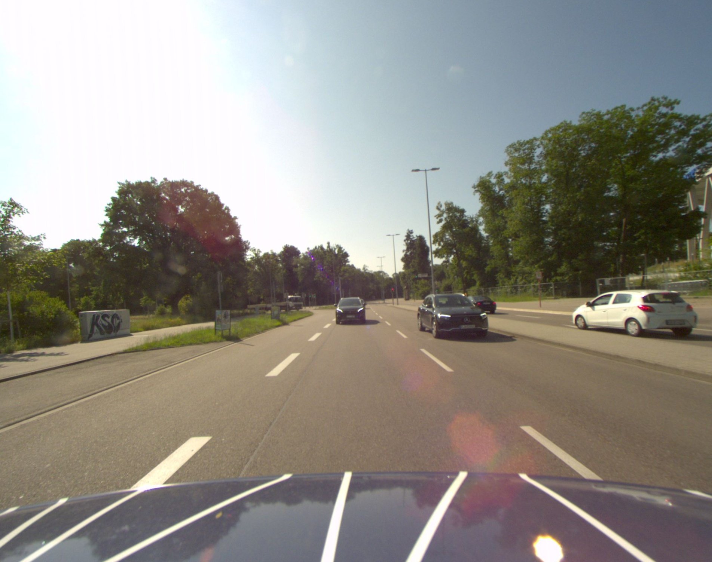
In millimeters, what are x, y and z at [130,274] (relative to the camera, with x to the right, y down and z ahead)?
(-27827, -730, 41512)

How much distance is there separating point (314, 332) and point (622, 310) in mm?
12309

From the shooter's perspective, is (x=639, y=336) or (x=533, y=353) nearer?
(x=533, y=353)

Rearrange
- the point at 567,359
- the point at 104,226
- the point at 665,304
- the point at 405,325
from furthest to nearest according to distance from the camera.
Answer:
the point at 104,226 → the point at 405,325 → the point at 665,304 → the point at 567,359

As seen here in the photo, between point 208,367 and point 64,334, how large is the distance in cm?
1118

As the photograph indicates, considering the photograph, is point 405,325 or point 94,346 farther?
point 405,325

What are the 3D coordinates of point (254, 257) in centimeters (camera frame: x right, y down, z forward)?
(-2331, -517, 7824)

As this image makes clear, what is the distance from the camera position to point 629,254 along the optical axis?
50.9 metres

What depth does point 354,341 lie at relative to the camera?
12758 mm

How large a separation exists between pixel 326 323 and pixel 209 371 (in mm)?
14824

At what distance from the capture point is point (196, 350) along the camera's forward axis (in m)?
12.4

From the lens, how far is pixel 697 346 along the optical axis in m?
9.47

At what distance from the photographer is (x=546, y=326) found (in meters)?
14.8

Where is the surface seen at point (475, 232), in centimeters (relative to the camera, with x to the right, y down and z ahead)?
(2331, -919, 6801)

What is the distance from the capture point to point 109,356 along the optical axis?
11.1m

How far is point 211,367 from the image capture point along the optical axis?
29.4 feet

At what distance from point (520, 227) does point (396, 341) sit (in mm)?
44010

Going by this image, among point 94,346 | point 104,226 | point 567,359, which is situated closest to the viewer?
point 567,359

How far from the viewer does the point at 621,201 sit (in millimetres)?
49383

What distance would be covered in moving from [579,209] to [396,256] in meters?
26.5

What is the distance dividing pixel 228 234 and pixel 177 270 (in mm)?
8892

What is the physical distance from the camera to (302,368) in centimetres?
818

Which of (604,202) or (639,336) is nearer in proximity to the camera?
(639,336)
